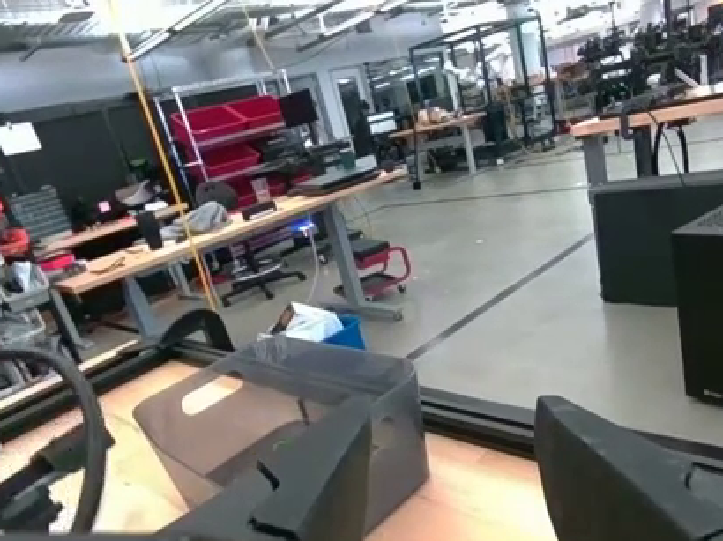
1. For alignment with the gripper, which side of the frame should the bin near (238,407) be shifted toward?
right
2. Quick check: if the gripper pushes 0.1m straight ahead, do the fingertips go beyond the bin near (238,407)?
no
